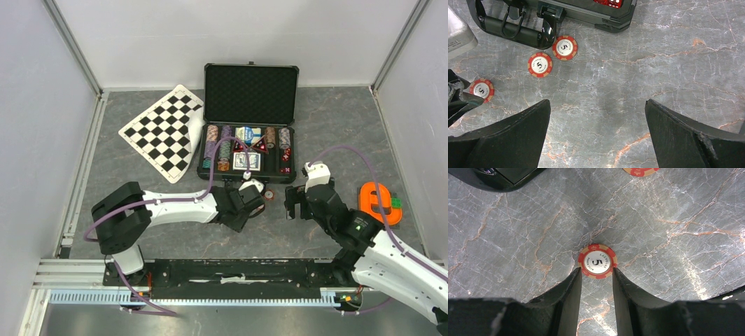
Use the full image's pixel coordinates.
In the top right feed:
Depth comparison between the point at (562, 1) and the point at (643, 131): which is farther? point at (643, 131)
what depth is the case handle at (514, 31) at
(in inches) No need to be exact. Leave out the unit. 10
How much is the distance from the point at (514, 31) to the point at (574, 86)? (in inches) No need to be exact. Leave out the unit. 5
Find the distance between the point at (514, 31) and the camera. (in inches) No need to be exact. Leave out the unit. 10
depth of the point at (647, 163)
(in inches) No need to be exact. Leave out the unit. 10
What is the Euclidean distance between the case handle at (514, 31) and the point at (647, 163)? (in inches) No need to be exact. Leave out the unit. 11
What's the range from the camera to the point at (543, 77)? (in inches) No need to be exact. Leave out the unit. 10
